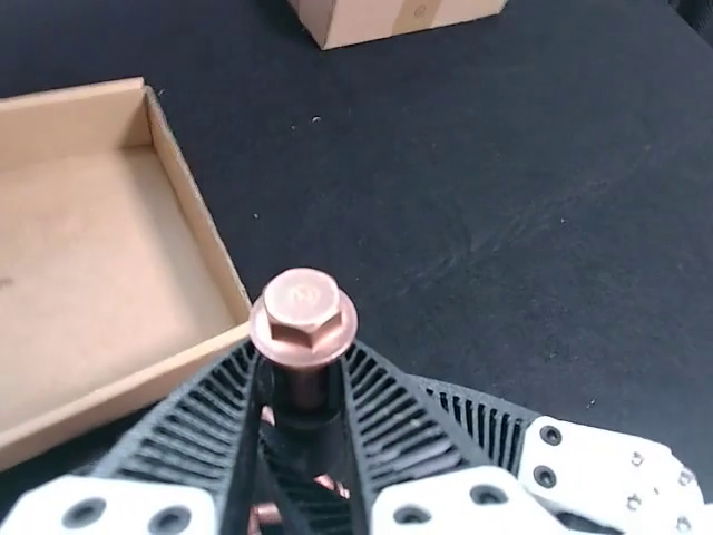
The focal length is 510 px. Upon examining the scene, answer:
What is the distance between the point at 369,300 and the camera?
0.27 meters

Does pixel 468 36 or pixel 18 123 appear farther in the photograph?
pixel 468 36

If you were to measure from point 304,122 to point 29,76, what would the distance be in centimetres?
16.2

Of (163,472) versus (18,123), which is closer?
(163,472)

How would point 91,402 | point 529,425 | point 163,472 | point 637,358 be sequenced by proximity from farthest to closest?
point 637,358
point 91,402
point 529,425
point 163,472

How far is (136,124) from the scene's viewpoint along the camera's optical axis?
0.908 ft

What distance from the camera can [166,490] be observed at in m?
0.07

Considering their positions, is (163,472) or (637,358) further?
(637,358)

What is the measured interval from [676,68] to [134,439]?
48.3 cm

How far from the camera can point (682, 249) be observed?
1.070 feet

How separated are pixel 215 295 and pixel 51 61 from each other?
0.18 m

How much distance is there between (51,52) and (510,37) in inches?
12.53

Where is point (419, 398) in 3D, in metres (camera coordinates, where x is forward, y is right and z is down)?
(0.094, 0.014, 0.026)

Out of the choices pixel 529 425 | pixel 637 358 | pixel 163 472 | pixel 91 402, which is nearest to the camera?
pixel 163 472

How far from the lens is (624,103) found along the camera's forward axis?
1.244ft

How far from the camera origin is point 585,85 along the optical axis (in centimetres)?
38.0

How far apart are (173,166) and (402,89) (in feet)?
0.55

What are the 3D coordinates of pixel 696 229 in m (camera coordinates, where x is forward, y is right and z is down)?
(0.336, 0.233, -0.020)

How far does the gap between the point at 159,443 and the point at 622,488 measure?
9.2 cm

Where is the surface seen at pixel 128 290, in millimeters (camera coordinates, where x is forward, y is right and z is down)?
(245, -104, 15)

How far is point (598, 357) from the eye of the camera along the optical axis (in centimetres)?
28.1

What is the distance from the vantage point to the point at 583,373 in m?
0.27

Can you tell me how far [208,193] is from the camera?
0.929 ft
